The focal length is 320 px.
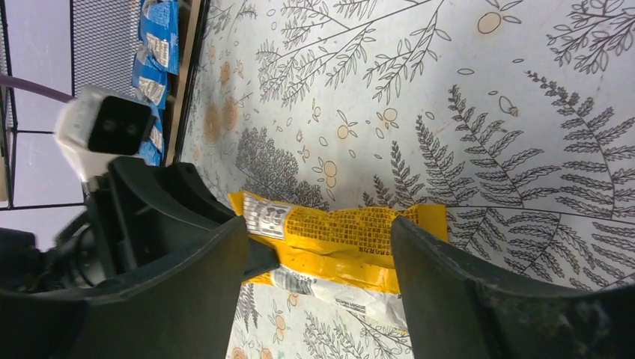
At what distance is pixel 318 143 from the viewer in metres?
0.204

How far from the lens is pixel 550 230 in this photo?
113 mm

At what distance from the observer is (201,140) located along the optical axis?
0.347 meters

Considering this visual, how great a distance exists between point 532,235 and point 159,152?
385mm

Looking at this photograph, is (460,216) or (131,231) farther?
(131,231)

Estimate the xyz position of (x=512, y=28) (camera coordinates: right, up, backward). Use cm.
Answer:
(7.1, 5.7, -11.8)

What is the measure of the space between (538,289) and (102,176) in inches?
9.17

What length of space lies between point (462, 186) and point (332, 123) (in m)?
0.087

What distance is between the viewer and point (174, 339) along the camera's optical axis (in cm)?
7.6

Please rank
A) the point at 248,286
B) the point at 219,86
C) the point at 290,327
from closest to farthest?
the point at 290,327
the point at 248,286
the point at 219,86

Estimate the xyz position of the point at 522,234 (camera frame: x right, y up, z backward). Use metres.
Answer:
(0.075, -0.019, -0.120)

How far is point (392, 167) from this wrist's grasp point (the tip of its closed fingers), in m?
0.047

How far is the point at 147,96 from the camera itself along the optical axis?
35.3 cm

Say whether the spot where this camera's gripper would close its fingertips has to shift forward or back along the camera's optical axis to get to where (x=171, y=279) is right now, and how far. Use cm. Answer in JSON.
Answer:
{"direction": "back", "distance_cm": 7.2}

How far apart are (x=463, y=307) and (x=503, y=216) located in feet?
0.216

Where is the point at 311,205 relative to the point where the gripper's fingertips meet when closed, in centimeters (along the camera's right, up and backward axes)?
(-0.5, 0.4, -6.3)

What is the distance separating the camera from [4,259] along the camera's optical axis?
198 mm

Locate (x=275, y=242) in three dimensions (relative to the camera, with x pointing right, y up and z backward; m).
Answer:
(-0.025, -0.033, -0.180)

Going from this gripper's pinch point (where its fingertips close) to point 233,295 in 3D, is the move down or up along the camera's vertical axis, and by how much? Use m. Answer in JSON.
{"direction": "down", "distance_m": 0.025}

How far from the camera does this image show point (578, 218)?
4.21 inches

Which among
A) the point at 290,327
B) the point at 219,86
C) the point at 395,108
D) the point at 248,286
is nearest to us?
the point at 395,108

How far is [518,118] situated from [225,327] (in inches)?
5.17

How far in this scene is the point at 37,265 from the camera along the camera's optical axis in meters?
0.215

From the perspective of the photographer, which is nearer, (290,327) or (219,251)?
(219,251)

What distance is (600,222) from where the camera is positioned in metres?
0.103

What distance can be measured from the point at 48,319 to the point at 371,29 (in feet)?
0.560

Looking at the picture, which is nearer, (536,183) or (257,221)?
(536,183)
